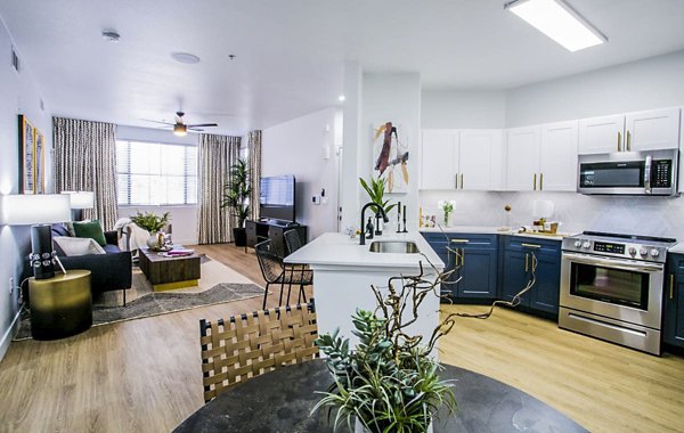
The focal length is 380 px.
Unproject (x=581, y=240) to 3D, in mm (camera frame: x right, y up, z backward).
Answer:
(2314, -236, -3684)

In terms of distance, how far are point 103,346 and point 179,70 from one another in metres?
2.97

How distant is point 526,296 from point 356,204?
2096 mm

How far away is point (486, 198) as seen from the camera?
5.04 meters

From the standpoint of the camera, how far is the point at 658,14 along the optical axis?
2.86m

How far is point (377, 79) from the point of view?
435cm

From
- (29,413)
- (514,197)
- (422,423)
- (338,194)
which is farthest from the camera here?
(338,194)

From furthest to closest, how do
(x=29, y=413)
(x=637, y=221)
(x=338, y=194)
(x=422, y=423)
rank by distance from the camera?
(x=338, y=194) > (x=637, y=221) > (x=29, y=413) > (x=422, y=423)

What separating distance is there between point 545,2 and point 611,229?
8.33 ft

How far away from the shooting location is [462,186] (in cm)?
481

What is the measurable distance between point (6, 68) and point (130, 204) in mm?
5438

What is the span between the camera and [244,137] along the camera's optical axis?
30.8ft

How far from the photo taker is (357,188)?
4074 millimetres

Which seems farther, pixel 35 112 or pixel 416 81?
pixel 35 112

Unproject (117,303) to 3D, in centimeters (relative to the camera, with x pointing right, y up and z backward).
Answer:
(-259, -101, -442)

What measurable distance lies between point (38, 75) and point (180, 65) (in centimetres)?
197

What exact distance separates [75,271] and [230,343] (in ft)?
10.4

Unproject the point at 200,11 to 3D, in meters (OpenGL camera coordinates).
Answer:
(-1.08, 1.55, -2.90)

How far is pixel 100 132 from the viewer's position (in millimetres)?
7844

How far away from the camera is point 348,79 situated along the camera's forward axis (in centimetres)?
395

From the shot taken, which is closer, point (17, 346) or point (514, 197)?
point (17, 346)

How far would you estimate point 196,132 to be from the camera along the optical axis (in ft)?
28.8

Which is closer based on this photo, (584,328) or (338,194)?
(584,328)
